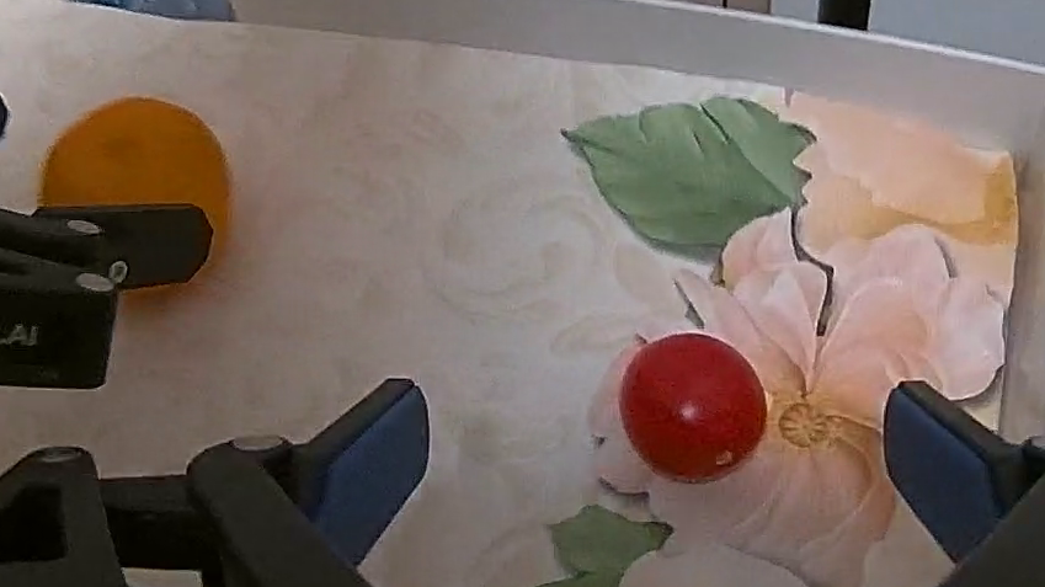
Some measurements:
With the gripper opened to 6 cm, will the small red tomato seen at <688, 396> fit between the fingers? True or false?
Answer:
true
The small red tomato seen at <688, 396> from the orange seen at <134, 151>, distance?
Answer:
16 cm
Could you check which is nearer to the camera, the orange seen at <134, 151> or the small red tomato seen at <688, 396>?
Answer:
the small red tomato
